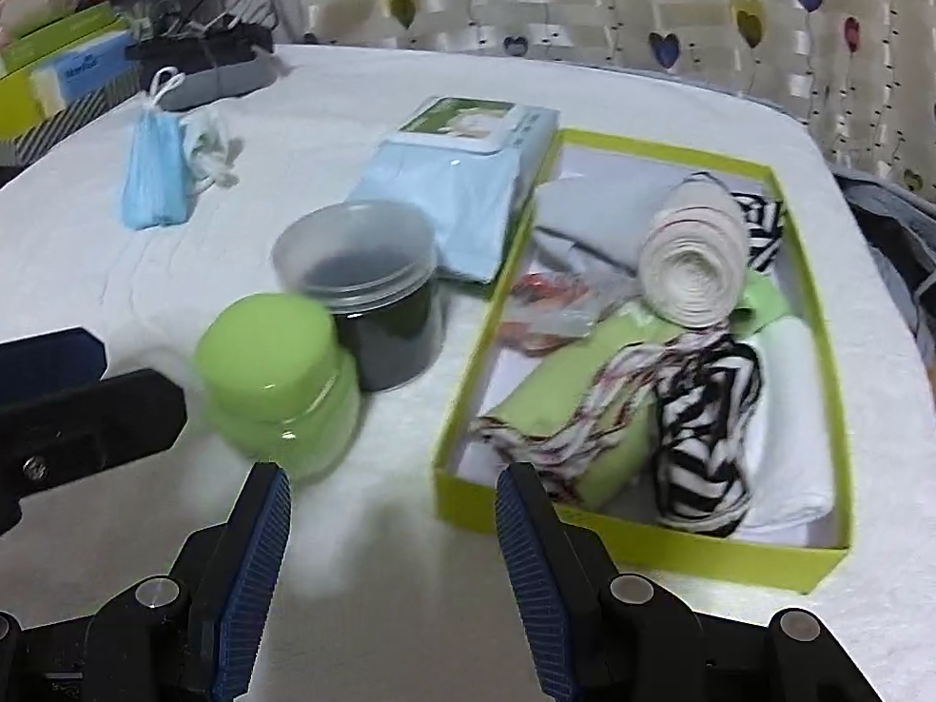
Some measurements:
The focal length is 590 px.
If the robot picked up the lime-green shallow box at pixel 467,502, it would carry it to the green-lidded jar by moving it to the left in the frame.
In this photo, the way the green cloth at pixel 552,391 must go, left or right, to reach the green-lidded jar is left.
Sliding the lime-green shallow box at pixel 467,502 over to the green-lidded jar would move it in the image in this vertical direction: up.
The green cloth at pixel 552,391 is the target; the vertical direction the lime-green shallow box at pixel 467,502 needs to travel in the image is up.
